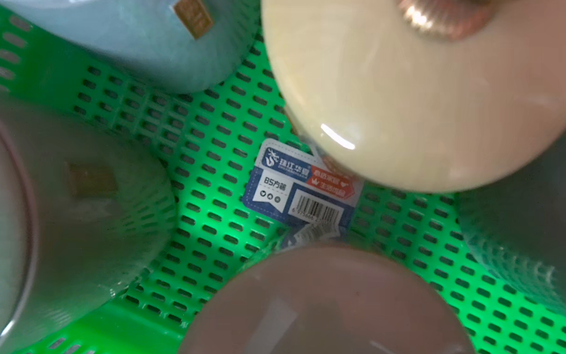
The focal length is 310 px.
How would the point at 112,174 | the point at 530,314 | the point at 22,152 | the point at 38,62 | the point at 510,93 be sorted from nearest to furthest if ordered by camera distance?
the point at 510,93 < the point at 22,152 < the point at 112,174 < the point at 530,314 < the point at 38,62

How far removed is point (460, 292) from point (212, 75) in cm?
15.7

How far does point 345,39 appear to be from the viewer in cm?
6.7

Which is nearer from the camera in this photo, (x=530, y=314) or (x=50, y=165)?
(x=50, y=165)

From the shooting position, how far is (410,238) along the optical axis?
0.497 feet

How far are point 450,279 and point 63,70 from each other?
0.714 feet

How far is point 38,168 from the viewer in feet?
0.289

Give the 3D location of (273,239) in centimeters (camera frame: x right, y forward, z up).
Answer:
(-0.4, 15.9, -3.0)

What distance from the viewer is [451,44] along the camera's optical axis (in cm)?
6.2

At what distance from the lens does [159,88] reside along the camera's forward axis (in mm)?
161

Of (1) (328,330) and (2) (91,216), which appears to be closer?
(1) (328,330)

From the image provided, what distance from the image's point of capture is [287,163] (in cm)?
15.9

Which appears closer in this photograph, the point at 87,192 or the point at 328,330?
the point at 328,330

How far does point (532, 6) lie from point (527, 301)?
14.5cm

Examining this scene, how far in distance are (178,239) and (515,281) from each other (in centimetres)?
15.6

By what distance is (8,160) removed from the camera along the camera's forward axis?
0.083 meters

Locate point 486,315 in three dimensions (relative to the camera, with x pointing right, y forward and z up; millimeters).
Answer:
(104, 145, -66)

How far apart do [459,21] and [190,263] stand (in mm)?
149

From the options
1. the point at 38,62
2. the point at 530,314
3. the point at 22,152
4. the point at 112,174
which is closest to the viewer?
the point at 22,152

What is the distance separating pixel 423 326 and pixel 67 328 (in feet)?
0.543

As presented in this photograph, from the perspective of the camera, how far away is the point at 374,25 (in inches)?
2.57

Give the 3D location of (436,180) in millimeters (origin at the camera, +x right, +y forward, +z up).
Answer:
(36, 70, -1)

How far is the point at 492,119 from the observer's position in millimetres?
64
